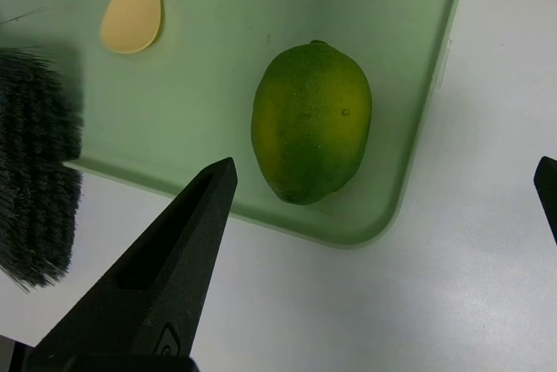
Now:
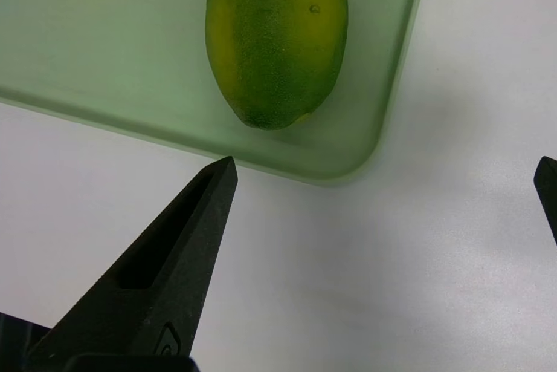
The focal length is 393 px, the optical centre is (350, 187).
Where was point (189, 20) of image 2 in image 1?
[233, 103]
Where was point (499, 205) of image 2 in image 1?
[502, 272]
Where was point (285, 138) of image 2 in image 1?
[312, 206]
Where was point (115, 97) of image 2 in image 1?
[164, 165]
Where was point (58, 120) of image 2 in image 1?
[113, 183]
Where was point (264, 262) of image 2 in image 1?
[288, 316]
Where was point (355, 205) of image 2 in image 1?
[372, 268]
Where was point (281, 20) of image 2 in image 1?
[318, 123]
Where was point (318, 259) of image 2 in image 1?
[338, 315]
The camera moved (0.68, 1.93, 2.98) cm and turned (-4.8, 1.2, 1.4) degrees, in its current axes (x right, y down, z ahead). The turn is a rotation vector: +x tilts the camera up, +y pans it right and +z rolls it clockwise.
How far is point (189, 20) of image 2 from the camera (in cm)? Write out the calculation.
In image 1: (233, 103)
Lens distortion: small
Corrected for the turn = (233, 103) rotated by (4.8, -1.2, -1.4) degrees = (219, 70)
Parallax in y = 70 - 20 = 50 px
Pixels from centre = 70 - 187 = -117 px
Depth = (focal length * move down - pixels from centre * move ahead) / parallax = (393 * 1.93 - (-117) * 2.98) / 50 = (758.49 - (-348.66)) / 50 = 1107.15 / 50 = 22.1 cm
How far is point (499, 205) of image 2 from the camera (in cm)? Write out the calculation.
In image 1: (502, 272)
Lens distortion: small
Corrected for the turn = (502, 272) rotated by (4.8, -1.2, -1.4) degrees = (492, 234)
Parallax in y = 234 - 205 = 29 px
Pixels from centre = 234 - 187 = 47 px
Depth = (focal length * move down - pixels from centre * move ahead) / parallax = (393 * 1.93 - 47 * 2.98) / 29 = (758.49 - 140.06) / 29 = 618.43 / 29 = 21.3 cm
